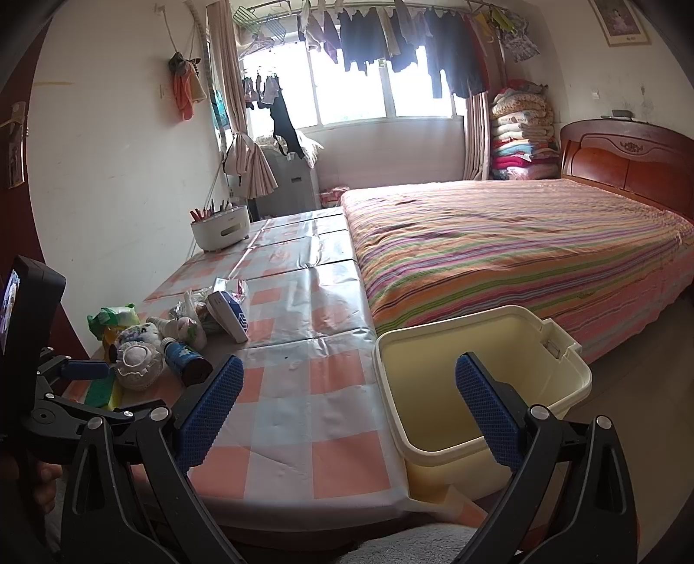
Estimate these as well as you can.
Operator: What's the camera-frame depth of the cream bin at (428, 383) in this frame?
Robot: about 319 mm
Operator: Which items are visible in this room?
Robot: A bed with a striped cover, a table with a checked covering, an open cream container, hanging laundry, a stack of folded bedding, a framed picture and assorted small items are visible.
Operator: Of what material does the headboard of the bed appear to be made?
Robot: Polished reddish-brown wood
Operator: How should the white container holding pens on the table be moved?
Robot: Keep it upright to avoid spilling its contents.
